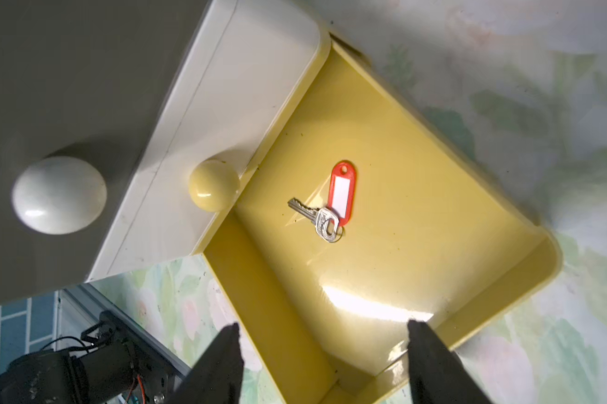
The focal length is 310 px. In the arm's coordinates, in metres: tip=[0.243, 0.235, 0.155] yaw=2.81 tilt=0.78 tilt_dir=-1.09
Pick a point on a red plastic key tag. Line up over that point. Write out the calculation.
Red plastic key tag: at (341, 196)
Going straight down, the gripper lands at: (440, 246)
Error right in the image ≈ -0.076 m
Error up in the image ≈ 0.029 m
Image right, in the arm's axes = (cos(yaw), sin(yaw)) = (cos(2.81), sin(2.81)) = (-0.946, 0.326)
Image up, in the arm's axes = (-sin(yaw), cos(yaw)) = (-0.326, -0.946)
Move = error right × image right + error up × image up = -0.076 × (-0.946, 0.326) + 0.029 × (-0.326, -0.946) = (0.062, -0.052) m
New position = tip + move = (0.243, 0.235) + (0.062, -0.052) = (0.305, 0.183) m
Distance to move = √(0.062² + (-0.052)²) = 0.081 m
Lined up before moving (within 0.02 m)? 0.081 ≥ 0.02, so no
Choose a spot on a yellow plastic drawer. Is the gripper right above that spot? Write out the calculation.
Yellow plastic drawer: at (439, 255)
Going straight down, the gripper lands at: (440, 246)
Error right in the image ≈ 0.000 m
Error up in the image ≈ -0.005 m
Image right, in the arm's axes = (cos(yaw), sin(yaw)) = (cos(2.81), sin(2.81)) = (-0.946, 0.326)
Image up, in the arm's axes = (-sin(yaw), cos(yaw)) = (-0.326, -0.946)
Move = error right × image right + error up × image up = 0.000 × (-0.946, 0.326) + (-0.005) × (-0.326, -0.946) = (0.002, 0.005) m
New position = tip + move = (0.243, 0.235) + (0.002, 0.005) = (0.245, 0.240) m
Distance to move = √(0.002² + 0.005²) = 0.005 m
Lined up (within 0.02 m)? 0.005 < 0.02, so yes
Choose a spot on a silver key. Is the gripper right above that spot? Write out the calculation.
Silver key: at (325, 219)
Going straight down, the gripper lands at: (440, 246)
Error right in the image ≈ -0.089 m
Error up in the image ≈ 0.011 m
Image right, in the arm's axes = (cos(yaw), sin(yaw)) = (cos(2.81), sin(2.81)) = (-0.946, 0.326)
Image up, in the arm's axes = (-sin(yaw), cos(yaw)) = (-0.326, -0.946)
Move = error right × image right + error up × image up = -0.089 × (-0.946, 0.326) + 0.011 × (-0.326, -0.946) = (0.081, -0.039) m
New position = tip + move = (0.243, 0.235) + (0.081, -0.039) = (0.324, 0.196) m
Distance to move = √(0.081² + (-0.039)²) = 0.090 m
Lined up (within 0.02 m)? 0.090 ≥ 0.02, so no
